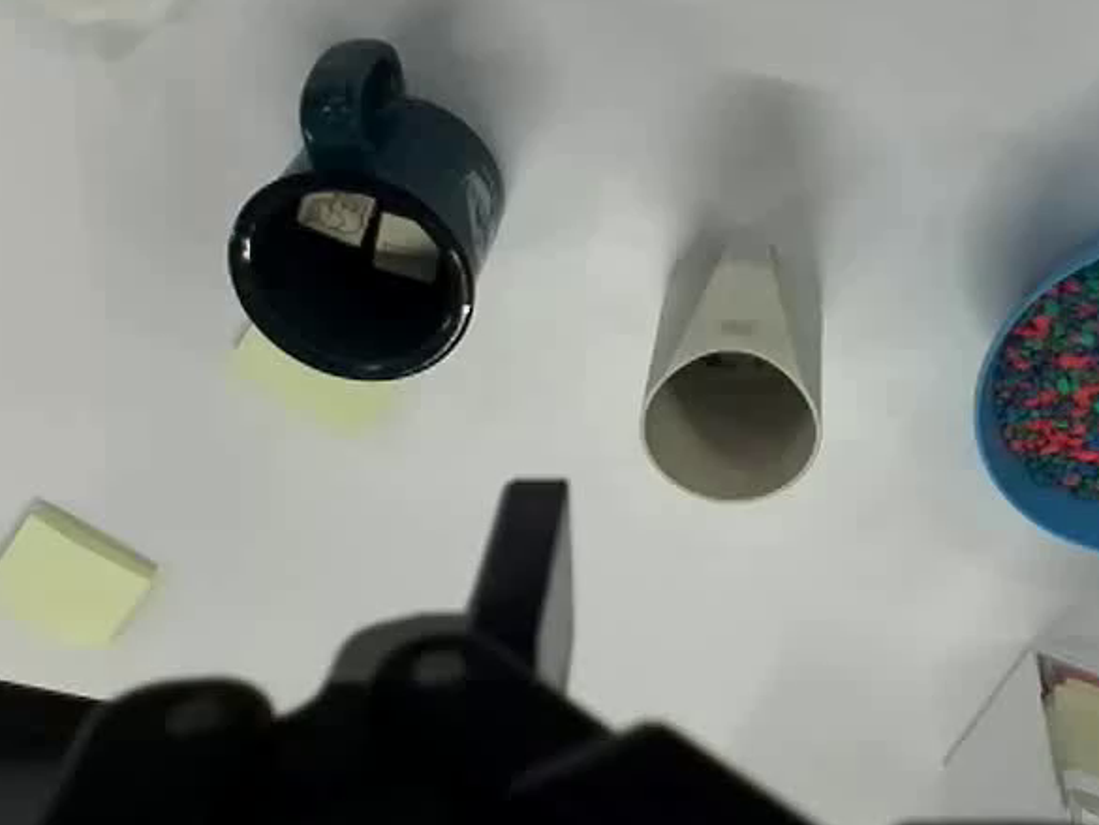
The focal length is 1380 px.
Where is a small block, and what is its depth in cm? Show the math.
Pixel: (70, 581)
Endpoints: (5, 545), (129, 616)
Size in the image = sqrt((129 - 5)**2 + (616 - 545)**2) = 143 px
Real size ~ 8.2 cm
Depth = focal length * real size / size in the image = 1380 * 8.2 / 143 = 79.1 cm
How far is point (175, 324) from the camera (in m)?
0.724
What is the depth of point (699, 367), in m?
0.689
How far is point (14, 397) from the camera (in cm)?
76.3
